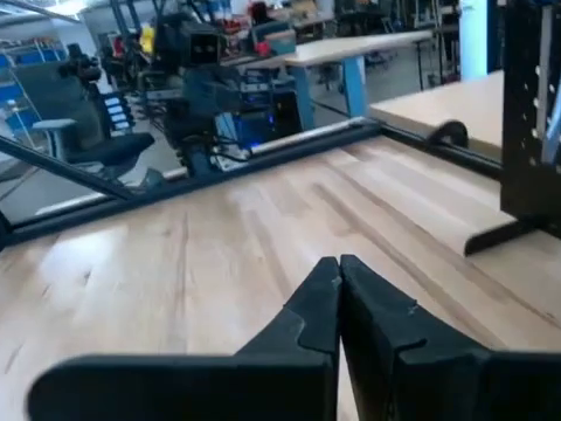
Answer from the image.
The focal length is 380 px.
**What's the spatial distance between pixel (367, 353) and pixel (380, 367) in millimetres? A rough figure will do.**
8 millimeters

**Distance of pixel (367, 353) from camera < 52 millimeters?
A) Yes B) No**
B) No

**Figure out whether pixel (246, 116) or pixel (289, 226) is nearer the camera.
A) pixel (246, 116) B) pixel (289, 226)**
B) pixel (289, 226)

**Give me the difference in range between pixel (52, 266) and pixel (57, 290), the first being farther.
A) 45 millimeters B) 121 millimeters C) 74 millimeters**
C) 74 millimeters

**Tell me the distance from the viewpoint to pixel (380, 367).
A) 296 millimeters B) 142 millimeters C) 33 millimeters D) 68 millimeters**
D) 68 millimeters

